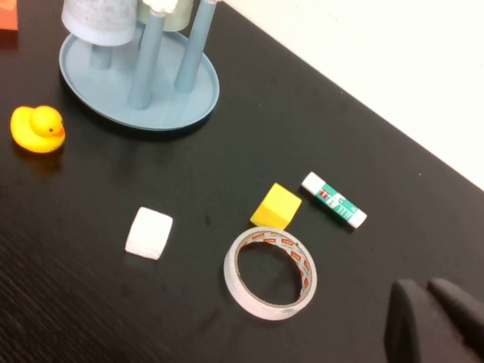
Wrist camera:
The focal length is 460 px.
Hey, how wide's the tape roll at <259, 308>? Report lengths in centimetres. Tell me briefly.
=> The width of the tape roll at <259, 308> is 9.1cm.
